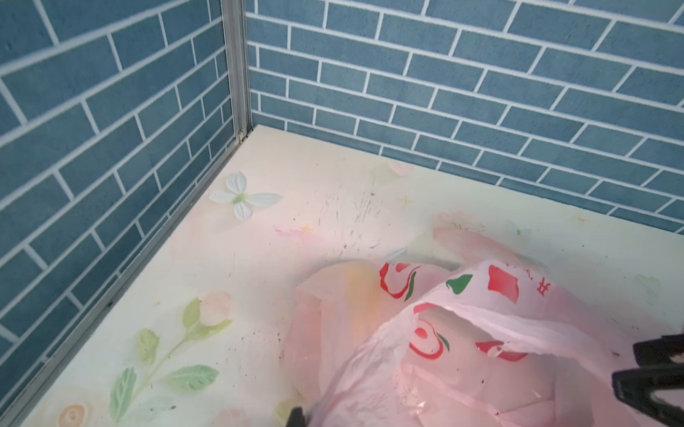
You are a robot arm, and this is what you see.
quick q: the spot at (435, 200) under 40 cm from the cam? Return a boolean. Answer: False
